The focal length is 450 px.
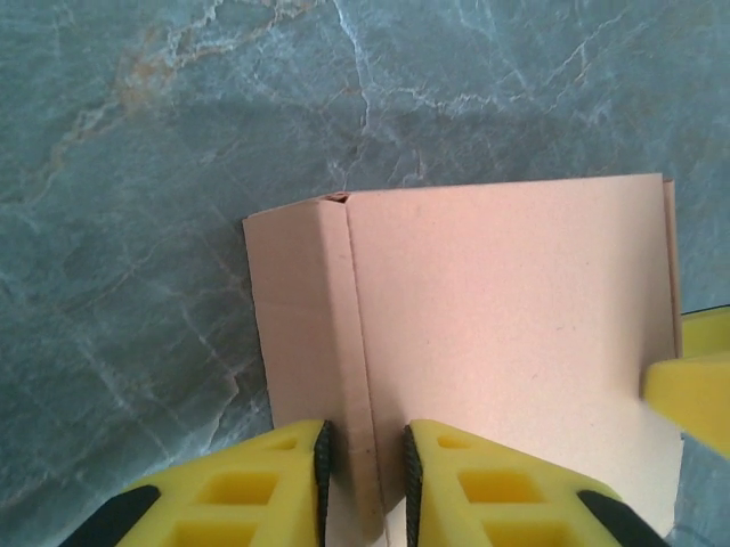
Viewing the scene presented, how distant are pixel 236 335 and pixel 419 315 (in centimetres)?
4.8

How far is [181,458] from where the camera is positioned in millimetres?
106

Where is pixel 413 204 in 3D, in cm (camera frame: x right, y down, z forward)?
(1.1, -1.5, 9.5)

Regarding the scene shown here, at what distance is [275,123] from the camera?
0.12 m

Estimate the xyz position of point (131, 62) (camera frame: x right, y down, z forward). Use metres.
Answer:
(-0.051, -0.047, 0.099)

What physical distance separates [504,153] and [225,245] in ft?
0.39

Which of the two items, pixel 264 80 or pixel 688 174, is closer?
pixel 264 80

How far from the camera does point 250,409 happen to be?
0.12 metres

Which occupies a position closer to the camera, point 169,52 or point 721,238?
point 169,52

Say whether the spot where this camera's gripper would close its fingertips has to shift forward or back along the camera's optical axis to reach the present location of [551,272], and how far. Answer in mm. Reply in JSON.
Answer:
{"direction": "forward", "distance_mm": 29}

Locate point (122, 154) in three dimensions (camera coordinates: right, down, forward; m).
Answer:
(-0.052, -0.026, 0.098)

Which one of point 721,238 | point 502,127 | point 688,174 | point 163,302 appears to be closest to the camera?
point 163,302

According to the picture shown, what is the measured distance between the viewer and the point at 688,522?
0.938 ft

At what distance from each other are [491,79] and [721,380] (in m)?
0.13

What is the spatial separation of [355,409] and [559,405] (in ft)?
0.23

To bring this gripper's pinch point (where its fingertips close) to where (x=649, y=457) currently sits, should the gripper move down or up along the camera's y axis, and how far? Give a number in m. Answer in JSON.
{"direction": "down", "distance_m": 0.031}

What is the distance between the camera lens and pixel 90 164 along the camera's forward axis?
0.09 meters

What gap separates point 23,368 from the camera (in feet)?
0.29

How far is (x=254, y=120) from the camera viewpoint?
0.380ft

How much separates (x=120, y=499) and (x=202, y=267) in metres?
0.06

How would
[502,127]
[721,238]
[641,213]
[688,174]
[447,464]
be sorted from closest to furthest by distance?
[447,464] → [641,213] → [502,127] → [688,174] → [721,238]

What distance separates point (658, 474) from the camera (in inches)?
6.45

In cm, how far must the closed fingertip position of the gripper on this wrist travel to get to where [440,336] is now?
2.8

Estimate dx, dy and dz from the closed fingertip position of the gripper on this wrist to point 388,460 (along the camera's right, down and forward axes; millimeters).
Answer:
(5, 3, -2)

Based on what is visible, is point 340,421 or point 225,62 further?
point 225,62

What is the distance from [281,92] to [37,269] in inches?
2.82

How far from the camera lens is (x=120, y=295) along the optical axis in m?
0.10
